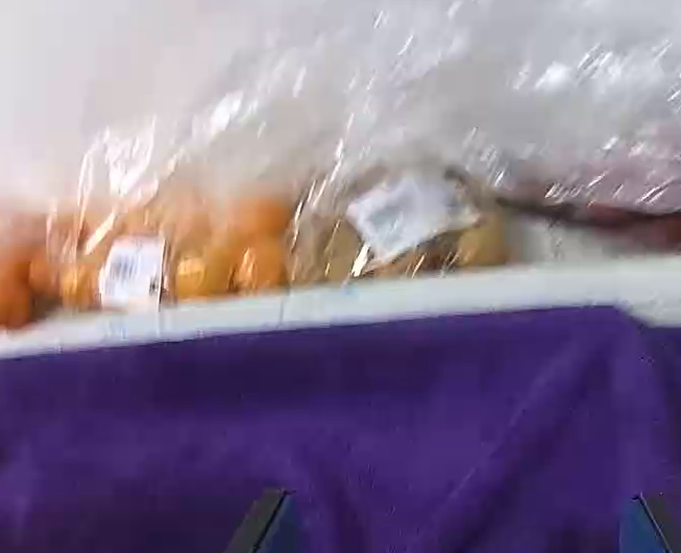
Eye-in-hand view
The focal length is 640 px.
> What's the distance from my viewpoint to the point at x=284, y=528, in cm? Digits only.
10.1
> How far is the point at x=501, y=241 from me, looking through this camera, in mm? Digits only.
290
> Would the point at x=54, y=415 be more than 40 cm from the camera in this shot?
No
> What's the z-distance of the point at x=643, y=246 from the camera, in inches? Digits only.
10.4
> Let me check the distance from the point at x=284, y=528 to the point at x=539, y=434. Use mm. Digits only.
118
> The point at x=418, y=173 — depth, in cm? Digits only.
30.9
